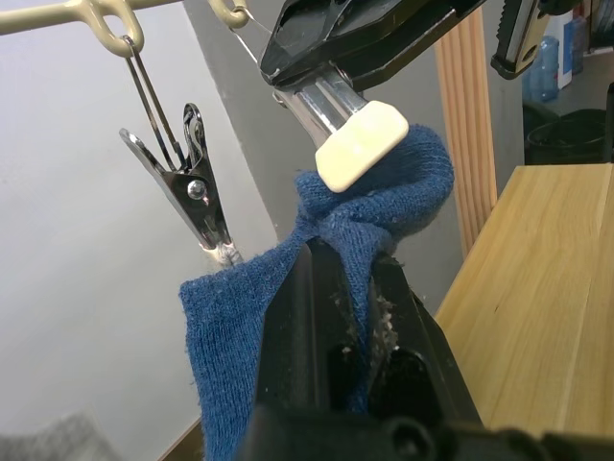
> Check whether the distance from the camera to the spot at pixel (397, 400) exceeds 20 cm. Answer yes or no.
No.
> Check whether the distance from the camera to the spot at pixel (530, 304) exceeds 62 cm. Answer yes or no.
No.
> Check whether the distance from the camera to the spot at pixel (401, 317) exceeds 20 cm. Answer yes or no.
No.
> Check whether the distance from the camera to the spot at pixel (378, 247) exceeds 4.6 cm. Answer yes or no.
Yes.
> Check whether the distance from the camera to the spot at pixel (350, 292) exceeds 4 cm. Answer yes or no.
Yes.
